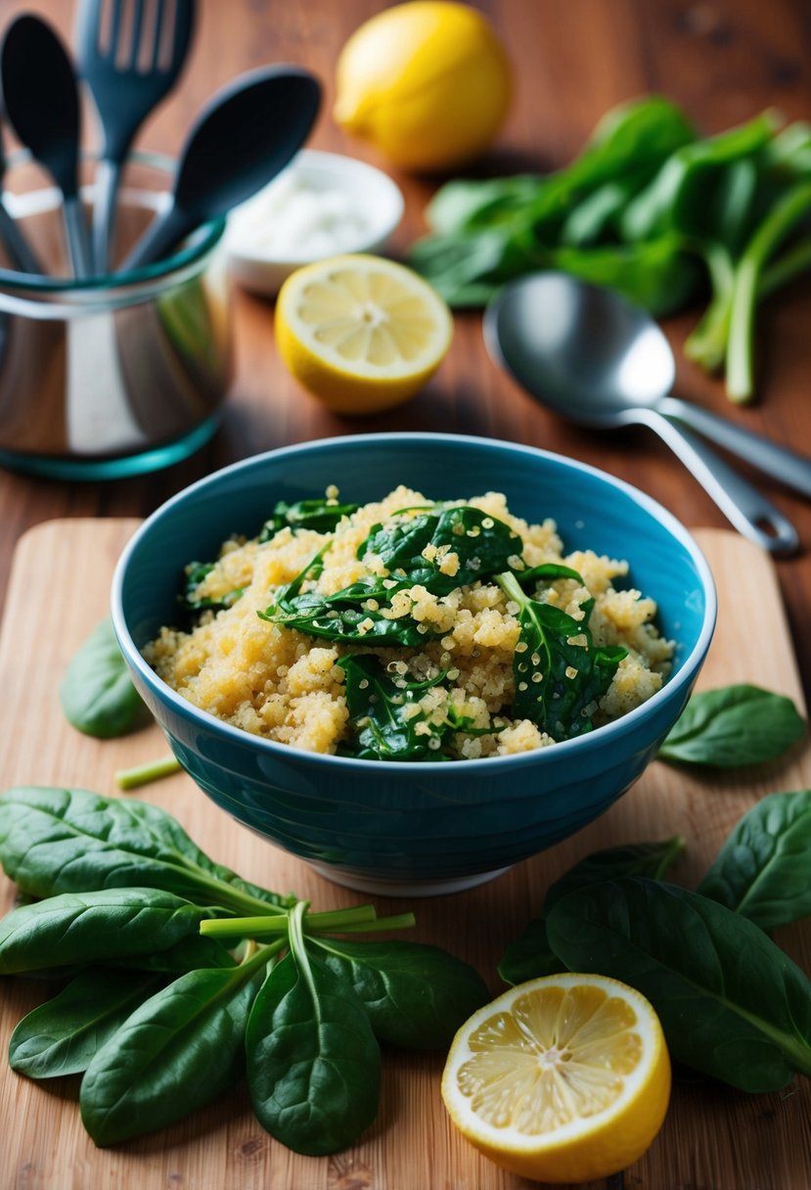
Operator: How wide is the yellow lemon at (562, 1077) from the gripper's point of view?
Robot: 2.2 in
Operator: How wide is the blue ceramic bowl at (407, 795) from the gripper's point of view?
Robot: 6.0 in
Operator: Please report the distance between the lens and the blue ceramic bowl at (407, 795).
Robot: 20.1 in
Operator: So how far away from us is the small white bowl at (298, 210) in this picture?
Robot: 34.0 in
